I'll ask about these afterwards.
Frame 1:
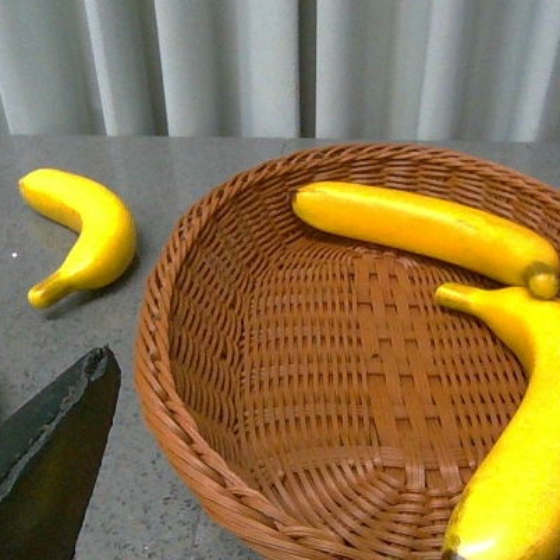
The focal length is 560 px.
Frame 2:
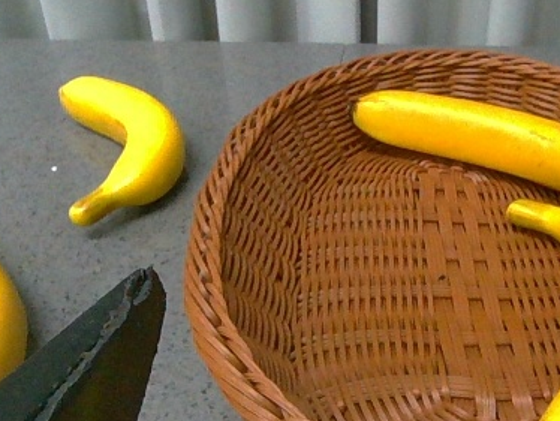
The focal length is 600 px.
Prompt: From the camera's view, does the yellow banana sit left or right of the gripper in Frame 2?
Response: right

